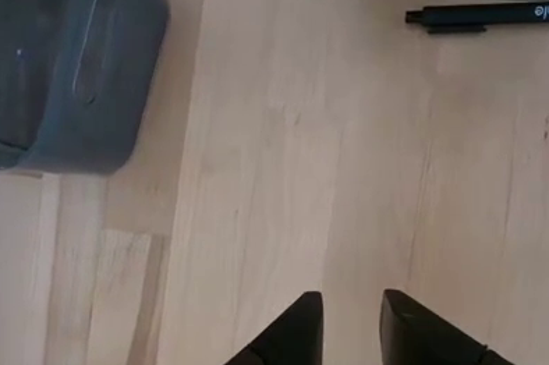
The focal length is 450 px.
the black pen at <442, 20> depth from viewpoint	9.3 inches
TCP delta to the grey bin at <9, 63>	left: 8.0 inches / up: 2.4 inches / forward: 8.3 inches
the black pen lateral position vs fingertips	right: 2.4 inches
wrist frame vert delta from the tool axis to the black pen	up: 3.2 inches
